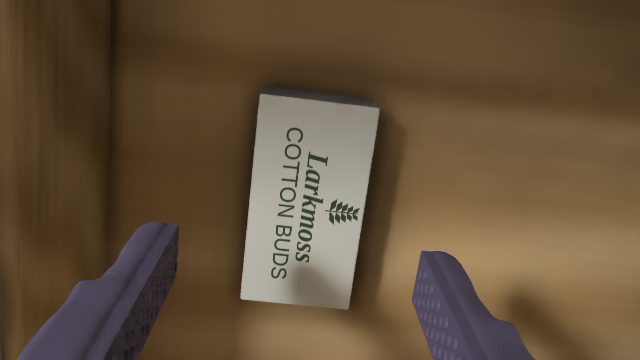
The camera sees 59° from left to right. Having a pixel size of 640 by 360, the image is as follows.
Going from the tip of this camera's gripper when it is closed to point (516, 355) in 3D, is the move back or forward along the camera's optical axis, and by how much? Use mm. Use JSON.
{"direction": "back", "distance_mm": 49}

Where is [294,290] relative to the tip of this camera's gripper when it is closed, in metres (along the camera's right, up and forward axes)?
(-0.004, -0.021, 0.064)

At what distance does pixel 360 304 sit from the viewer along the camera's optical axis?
0.257 metres

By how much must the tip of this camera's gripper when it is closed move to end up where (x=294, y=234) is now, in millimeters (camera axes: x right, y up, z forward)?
(-4, 3, 57)

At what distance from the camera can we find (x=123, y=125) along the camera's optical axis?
230 millimetres

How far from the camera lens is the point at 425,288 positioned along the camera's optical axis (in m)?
0.154

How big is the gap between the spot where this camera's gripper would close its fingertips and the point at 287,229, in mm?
57

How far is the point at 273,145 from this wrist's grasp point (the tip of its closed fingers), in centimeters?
6.0

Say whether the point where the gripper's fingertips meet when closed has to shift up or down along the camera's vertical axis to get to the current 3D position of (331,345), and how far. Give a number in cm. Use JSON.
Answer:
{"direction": "down", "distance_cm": 5.2}

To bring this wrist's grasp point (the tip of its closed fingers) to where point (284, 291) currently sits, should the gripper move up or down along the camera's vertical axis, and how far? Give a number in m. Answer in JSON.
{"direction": "down", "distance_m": 0.021}

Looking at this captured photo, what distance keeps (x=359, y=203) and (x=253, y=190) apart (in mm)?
41

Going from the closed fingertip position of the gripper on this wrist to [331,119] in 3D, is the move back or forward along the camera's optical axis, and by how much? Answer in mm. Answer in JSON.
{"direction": "forward", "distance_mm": 44}

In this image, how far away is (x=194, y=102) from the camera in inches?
8.99

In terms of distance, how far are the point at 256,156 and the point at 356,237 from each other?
0.051 m

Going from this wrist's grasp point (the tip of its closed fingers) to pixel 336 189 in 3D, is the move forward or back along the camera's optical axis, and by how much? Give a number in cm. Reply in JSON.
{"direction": "forward", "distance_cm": 5.2}

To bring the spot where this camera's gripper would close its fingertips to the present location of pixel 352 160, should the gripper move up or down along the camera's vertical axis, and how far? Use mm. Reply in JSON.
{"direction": "up", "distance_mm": 32}

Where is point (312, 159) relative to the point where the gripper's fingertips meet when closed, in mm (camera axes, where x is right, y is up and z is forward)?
(3, 32, 48)

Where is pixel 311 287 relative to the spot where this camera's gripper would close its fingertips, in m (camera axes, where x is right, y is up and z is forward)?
(0.003, -0.019, 0.064)

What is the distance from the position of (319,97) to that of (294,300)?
8.3cm

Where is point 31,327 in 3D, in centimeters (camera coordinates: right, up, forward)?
(-8.9, -4.6, 17.5)
